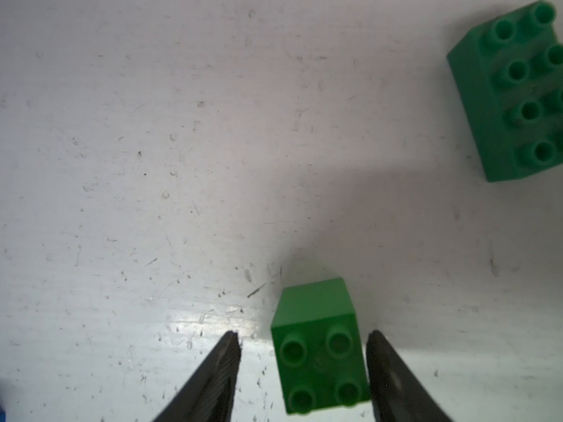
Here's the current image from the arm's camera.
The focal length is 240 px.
Would the gripper have to move left or right to meet the green brick at <519, 95>?
1. left 2. right
2
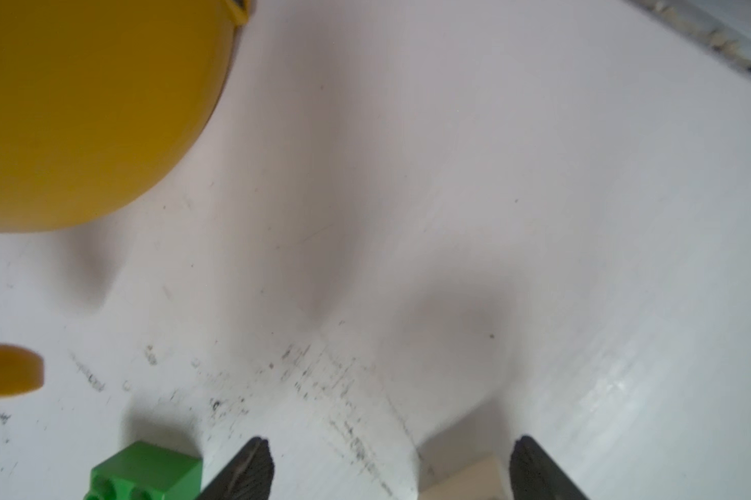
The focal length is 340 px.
Would the gripper have to move left or right to meet the green lego assembly?
1. right 2. left
2
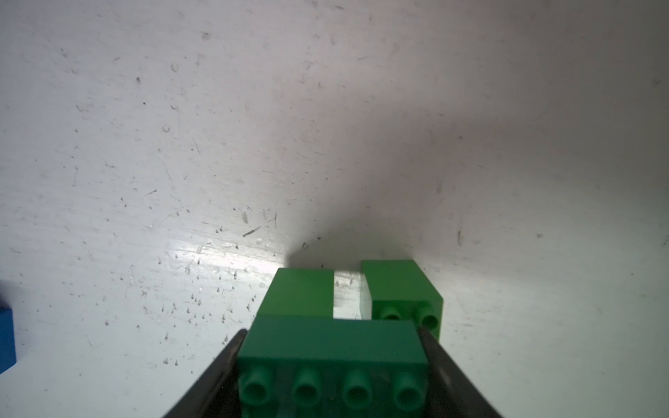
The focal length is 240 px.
Would the gripper have to move left or right to meet the green brick at <398, 292>?
1. left 2. right
2
